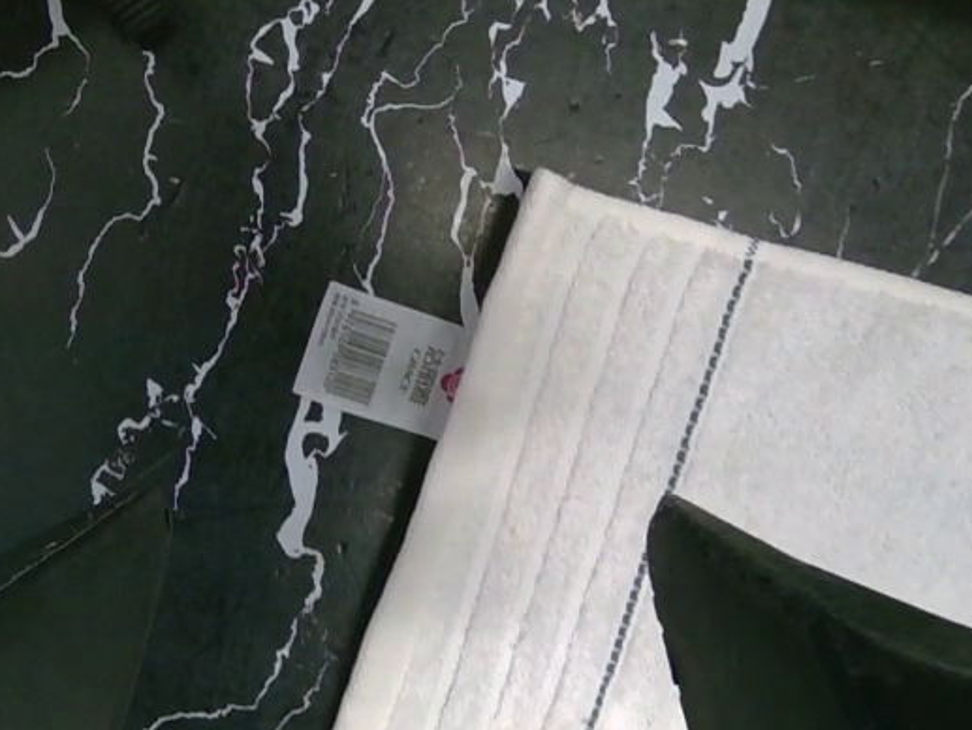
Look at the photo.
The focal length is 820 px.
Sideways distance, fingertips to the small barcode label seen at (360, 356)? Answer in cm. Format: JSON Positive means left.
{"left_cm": 1.2}
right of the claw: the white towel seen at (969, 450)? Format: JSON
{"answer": true}
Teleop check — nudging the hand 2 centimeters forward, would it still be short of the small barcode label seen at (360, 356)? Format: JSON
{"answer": true}
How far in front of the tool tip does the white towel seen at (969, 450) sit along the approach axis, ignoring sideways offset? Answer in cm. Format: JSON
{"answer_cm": 5.3}
